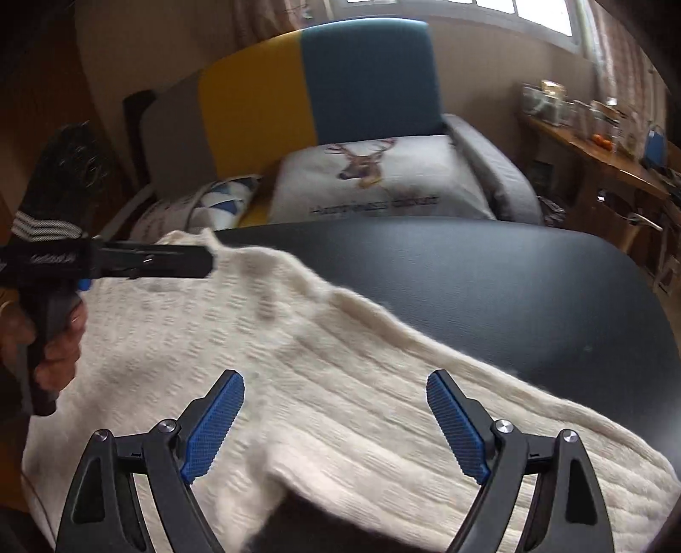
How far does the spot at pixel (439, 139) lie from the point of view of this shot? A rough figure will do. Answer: Roughly 21 inches.
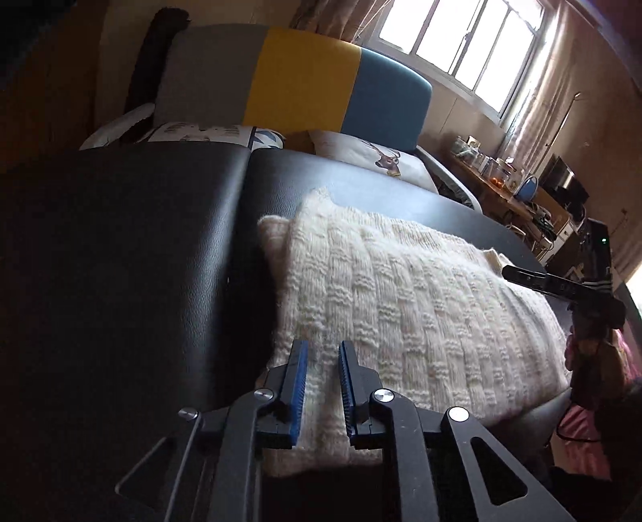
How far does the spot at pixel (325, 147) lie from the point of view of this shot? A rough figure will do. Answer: Roughly 30 inches.
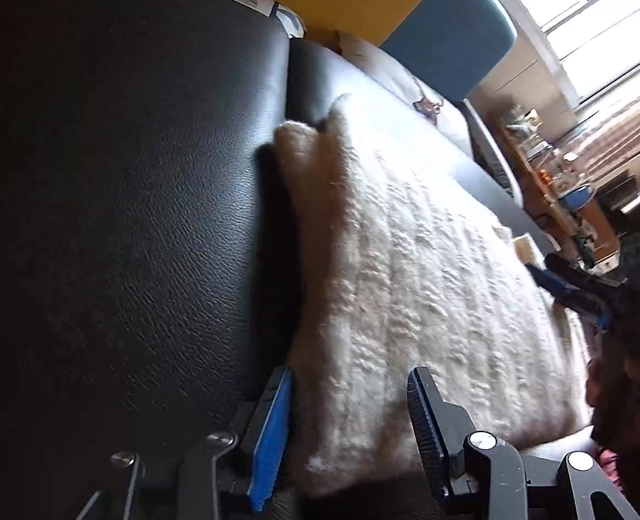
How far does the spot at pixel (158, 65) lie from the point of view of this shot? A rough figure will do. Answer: Roughly 7 inches.
